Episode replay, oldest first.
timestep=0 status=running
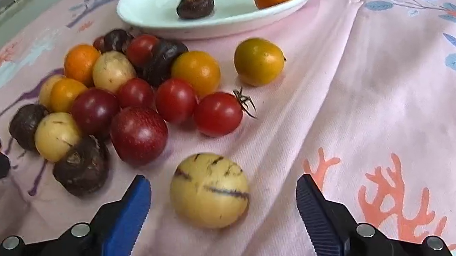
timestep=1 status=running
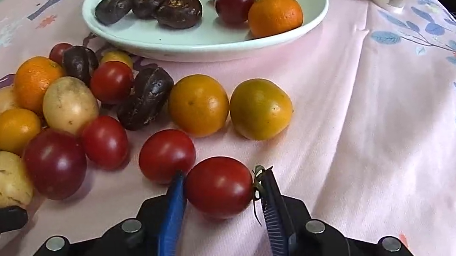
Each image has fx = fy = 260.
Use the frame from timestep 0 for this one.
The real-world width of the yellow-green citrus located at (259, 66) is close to 3.8 cm.
